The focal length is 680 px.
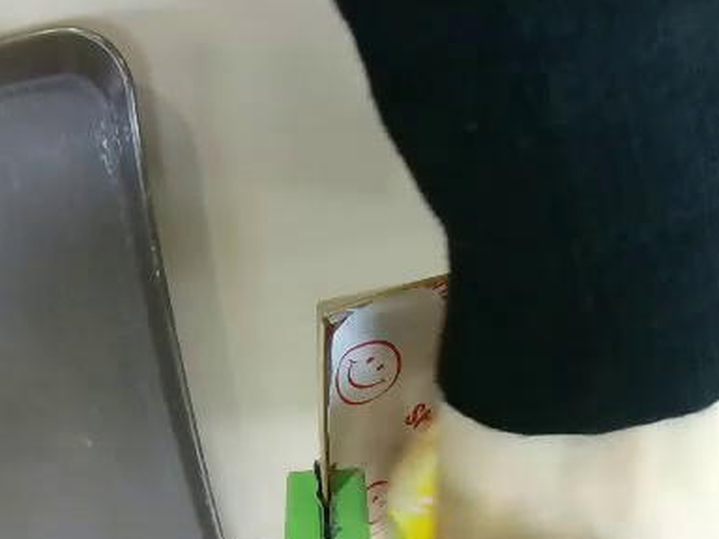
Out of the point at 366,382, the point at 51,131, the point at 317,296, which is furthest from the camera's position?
the point at 317,296

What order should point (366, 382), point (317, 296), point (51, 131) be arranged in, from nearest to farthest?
1. point (366, 382)
2. point (51, 131)
3. point (317, 296)

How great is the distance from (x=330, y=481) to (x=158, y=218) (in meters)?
0.203

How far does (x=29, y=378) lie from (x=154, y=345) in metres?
0.073

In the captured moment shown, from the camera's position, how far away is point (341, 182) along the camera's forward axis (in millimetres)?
308

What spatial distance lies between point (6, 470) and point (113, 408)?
83 mm

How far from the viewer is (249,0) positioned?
0.908 feet

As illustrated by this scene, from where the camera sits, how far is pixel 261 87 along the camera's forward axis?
0.953 feet

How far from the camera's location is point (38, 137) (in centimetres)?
28.2

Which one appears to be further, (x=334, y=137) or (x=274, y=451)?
(x=274, y=451)

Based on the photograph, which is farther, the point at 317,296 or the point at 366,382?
the point at 317,296

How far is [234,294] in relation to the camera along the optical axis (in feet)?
1.052

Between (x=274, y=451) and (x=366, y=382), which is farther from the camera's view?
(x=274, y=451)

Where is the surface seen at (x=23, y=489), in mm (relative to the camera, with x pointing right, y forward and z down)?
(-192, 341, 124)

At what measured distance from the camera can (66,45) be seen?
0.833 ft

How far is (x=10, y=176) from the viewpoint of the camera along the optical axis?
28.6cm

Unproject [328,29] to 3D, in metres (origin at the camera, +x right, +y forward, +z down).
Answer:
(-0.013, 0.285, -0.105)

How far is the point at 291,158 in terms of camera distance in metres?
0.302

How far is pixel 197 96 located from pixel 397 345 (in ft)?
0.595

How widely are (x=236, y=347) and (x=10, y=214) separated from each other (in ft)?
0.423

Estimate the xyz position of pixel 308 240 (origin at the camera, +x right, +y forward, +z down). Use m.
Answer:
(-0.024, 0.316, -0.014)

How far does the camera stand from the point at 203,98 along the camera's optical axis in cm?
28.9

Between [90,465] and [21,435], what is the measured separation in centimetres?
4.2
